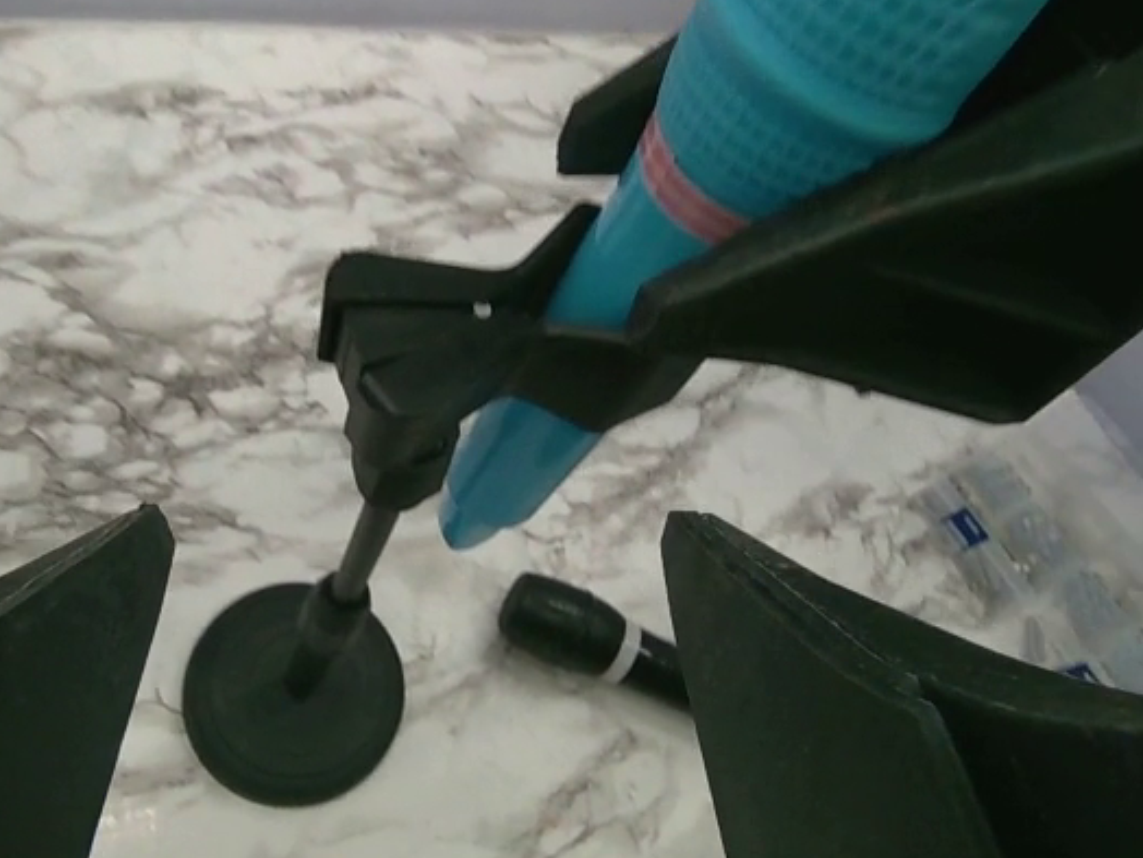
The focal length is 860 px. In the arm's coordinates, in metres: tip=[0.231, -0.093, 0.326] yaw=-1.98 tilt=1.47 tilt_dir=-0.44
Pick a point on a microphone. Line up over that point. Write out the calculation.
Microphone: pixel (555, 623)
Spot straight below the gripper: (248, 821)
Gap right in the image ≈ 0.143 m
Gap up in the image ≈ 0.098 m
Image right, in the arm's axes = (cos(yaw), sin(yaw)) = (cos(-1.98), sin(-1.98)) = (-0.398, -0.917)
Image up, in the arm's axes = (-sin(yaw), cos(yaw)) = (0.917, -0.398)
Move = gap right · image right + gap up · image up = 0.143 · (-0.398, -0.917) + 0.098 · (0.917, -0.398) = (0.033, -0.170) m
Target = tip + move = (0.231, -0.093) + (0.033, -0.170) = (0.264, -0.263) m
Length of the move = √(0.033² + (-0.170)²) = 0.173 m
Lined up before the move (within 0.02 m)? 0.173 ≥ 0.02, so no
